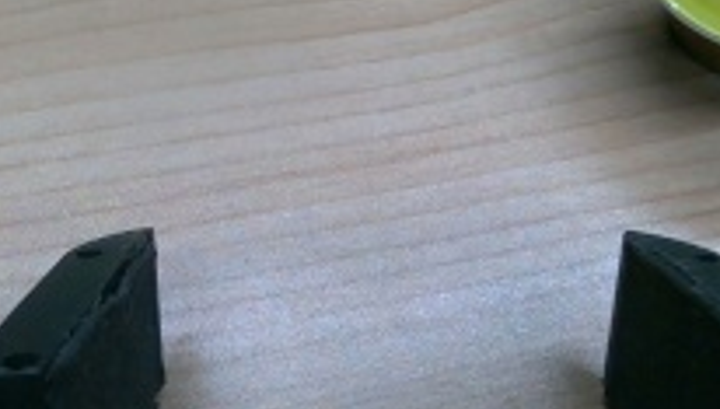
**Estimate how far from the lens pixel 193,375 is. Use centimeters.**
roughly 10.7 cm

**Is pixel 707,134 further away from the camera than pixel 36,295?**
yep

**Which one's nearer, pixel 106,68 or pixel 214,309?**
pixel 214,309

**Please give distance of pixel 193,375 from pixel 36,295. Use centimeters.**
roughly 3.7 cm

